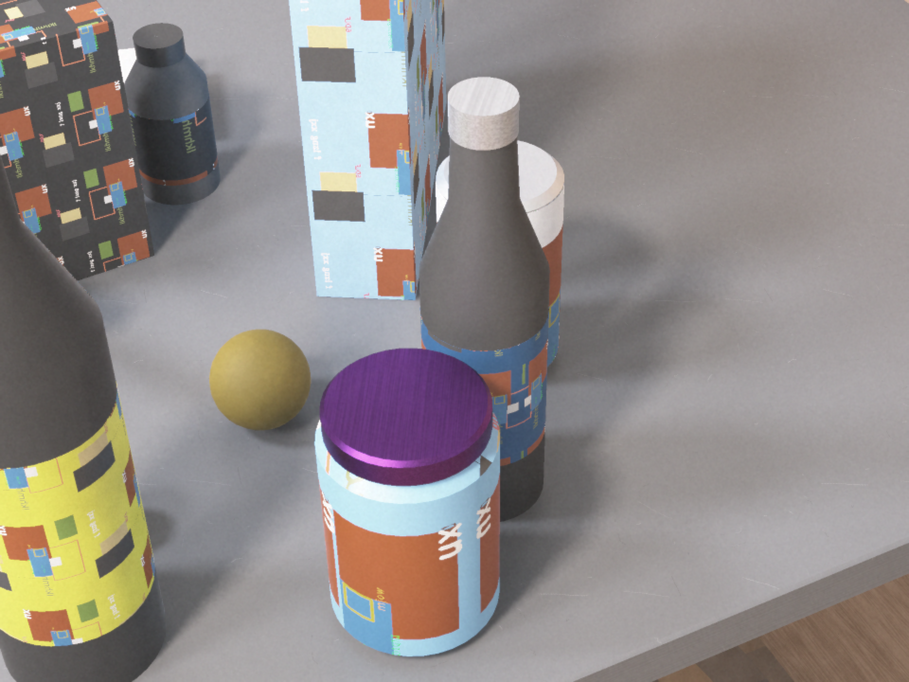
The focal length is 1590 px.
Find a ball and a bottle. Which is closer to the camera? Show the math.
Ball: pixel (259, 379), depth ≈ 81.1 cm
Bottle: pixel (491, 281), depth ≈ 69.8 cm
Depths: 69.8 < 81.1
Answer: bottle
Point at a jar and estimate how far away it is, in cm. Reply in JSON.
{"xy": [410, 500], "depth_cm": 65.9}
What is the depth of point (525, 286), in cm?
70.5
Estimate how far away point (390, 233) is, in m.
0.895
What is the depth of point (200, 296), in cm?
93.2
